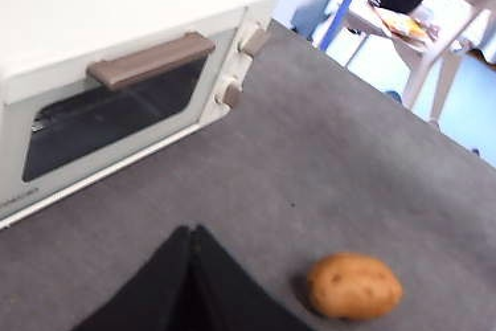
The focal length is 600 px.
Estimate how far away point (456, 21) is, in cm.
190.7
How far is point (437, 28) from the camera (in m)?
2.06
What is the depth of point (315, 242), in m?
0.67
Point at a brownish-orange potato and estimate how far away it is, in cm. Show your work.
Pixel: (352, 283)
Opposite edges: (310, 285), (401, 285)
Span in the image = 401 - 310 = 91 px
True span: about 9.0 cm
Distance = focal length * true span / span in the image = 600 * 9.0 / 91 = 59.3 cm
